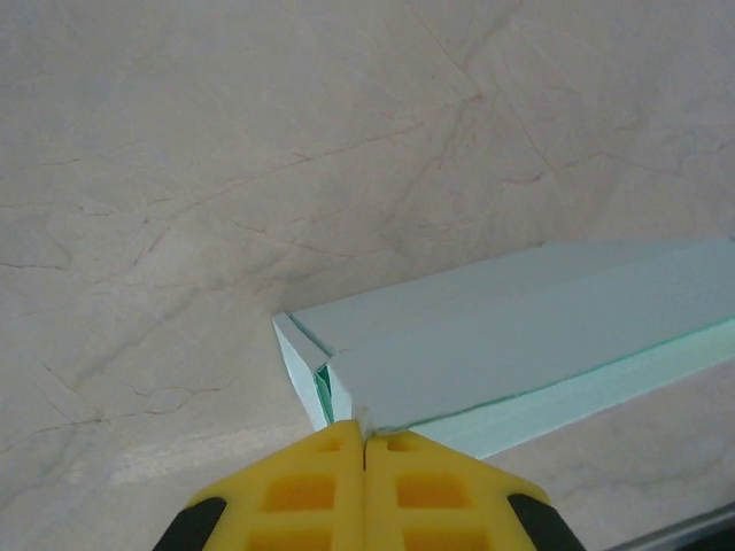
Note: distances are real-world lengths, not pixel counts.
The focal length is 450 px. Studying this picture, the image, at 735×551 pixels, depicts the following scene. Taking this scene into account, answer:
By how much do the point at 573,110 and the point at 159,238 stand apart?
22.6 cm

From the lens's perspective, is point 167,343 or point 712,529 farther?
point 712,529

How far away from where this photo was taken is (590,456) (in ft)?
0.897

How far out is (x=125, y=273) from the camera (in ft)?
0.632

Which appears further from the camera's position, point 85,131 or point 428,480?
point 85,131

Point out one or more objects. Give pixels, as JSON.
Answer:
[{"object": "paper box", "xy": [517, 346]}]

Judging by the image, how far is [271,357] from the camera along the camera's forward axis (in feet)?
0.700

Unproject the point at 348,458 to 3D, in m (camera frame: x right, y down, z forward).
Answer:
(-0.002, 0.030, 0.073)

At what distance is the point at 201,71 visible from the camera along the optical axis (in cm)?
19.4

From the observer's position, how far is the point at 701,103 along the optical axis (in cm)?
27.3

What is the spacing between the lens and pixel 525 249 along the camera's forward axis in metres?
0.248

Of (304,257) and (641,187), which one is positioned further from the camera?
(641,187)

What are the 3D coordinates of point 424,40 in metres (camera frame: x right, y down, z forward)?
(0.031, -0.117, 0.221)

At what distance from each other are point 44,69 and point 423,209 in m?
0.173

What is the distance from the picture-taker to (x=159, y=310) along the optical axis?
198mm

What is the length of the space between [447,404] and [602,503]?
260 mm

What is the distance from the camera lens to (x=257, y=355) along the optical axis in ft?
0.694

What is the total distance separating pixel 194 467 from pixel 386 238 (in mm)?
141
